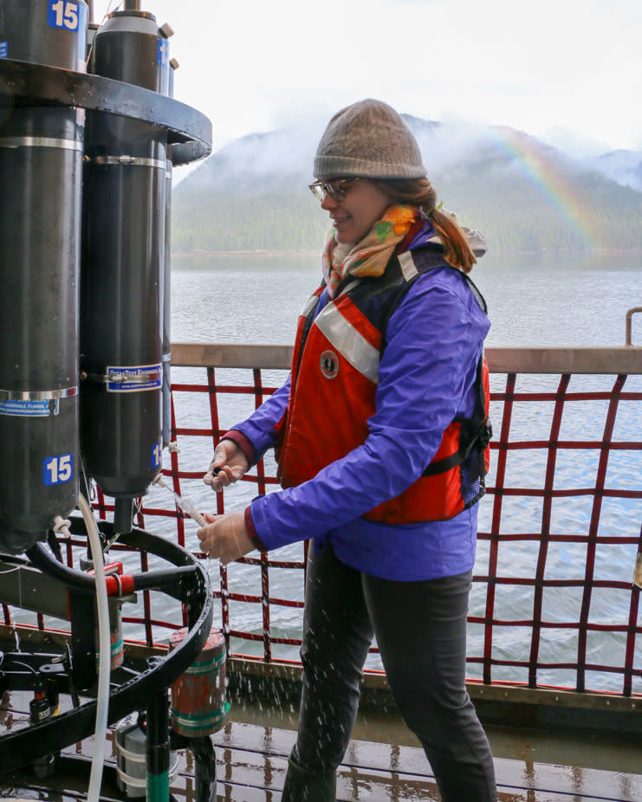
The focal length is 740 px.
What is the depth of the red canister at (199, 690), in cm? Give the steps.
Edge pixels: (186, 628), (188, 737)
Physical span ~ 21.4 cm
Span in the image = sqrt((188 - 186)**2 + (737 - 628)**2) = 109 px
Distance from the camera = focal length * physical span / span in the image = 740 * 21.4 / 109 = 145.3 cm
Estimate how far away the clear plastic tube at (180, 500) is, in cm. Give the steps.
Edge pixels: (155, 477), (205, 526)
Physical span ~ 12.4 cm
Span in the image = sqrt((205 - 155)**2 + (526 - 477)**2) = 70 px
Distance from the camera = focal length * physical span / span in the image = 740 * 12.4 / 70 = 131.1 cm
